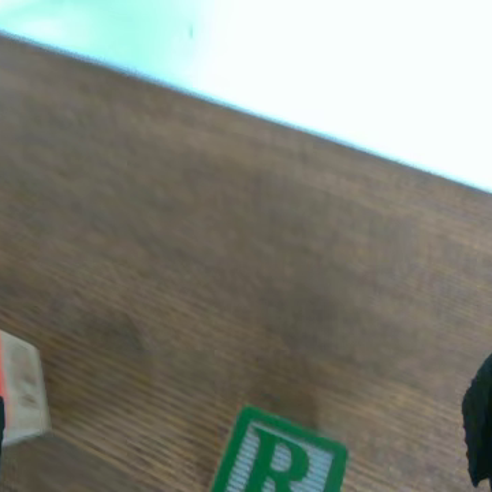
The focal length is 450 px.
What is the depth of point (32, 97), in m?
0.203
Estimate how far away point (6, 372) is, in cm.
12.7
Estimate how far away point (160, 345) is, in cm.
15.7
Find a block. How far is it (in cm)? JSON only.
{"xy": [279, 458], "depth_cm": 11.6}
